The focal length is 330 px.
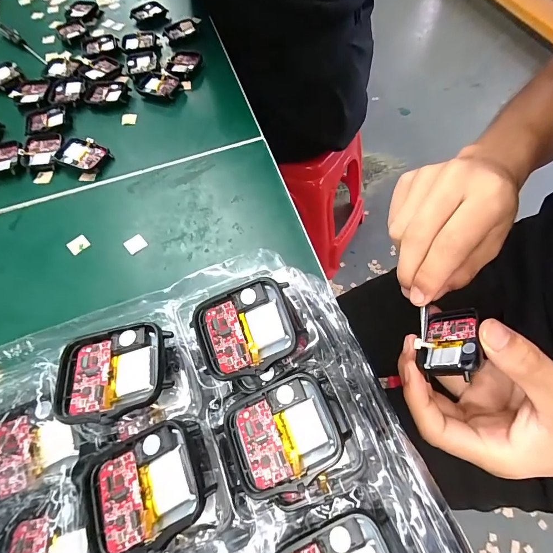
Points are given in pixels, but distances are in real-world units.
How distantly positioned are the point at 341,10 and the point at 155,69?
28.7cm

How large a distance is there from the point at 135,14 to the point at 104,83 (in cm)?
15.6

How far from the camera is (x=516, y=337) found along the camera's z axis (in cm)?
17.0

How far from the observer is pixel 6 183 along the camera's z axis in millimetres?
345

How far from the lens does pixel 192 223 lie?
30.2 cm

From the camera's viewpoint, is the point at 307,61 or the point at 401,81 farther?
the point at 401,81

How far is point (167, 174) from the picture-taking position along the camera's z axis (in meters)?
0.331

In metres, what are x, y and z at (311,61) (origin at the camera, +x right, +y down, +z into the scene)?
(0.058, -0.344, 0.508)

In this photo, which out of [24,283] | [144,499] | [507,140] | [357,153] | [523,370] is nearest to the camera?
[144,499]

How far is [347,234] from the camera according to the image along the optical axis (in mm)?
982

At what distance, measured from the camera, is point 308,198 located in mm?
807

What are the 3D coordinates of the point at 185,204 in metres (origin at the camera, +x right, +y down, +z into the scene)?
(-0.084, -0.068, 0.313)

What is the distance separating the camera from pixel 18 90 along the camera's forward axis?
0.400 m

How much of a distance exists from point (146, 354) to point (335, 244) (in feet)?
2.820

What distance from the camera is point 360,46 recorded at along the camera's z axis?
569mm

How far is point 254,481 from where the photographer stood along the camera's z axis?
0.437 ft

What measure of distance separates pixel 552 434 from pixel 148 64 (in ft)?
1.696

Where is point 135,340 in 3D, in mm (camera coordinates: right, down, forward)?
(-62, 28, 154)

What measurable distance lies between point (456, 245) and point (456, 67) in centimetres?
178.4

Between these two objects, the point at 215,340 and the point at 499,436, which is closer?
the point at 215,340

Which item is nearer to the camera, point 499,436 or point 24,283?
point 499,436

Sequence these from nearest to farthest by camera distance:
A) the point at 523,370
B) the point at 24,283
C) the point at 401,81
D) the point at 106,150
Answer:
the point at 523,370 < the point at 24,283 < the point at 106,150 < the point at 401,81

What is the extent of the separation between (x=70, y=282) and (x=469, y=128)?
6.025 ft
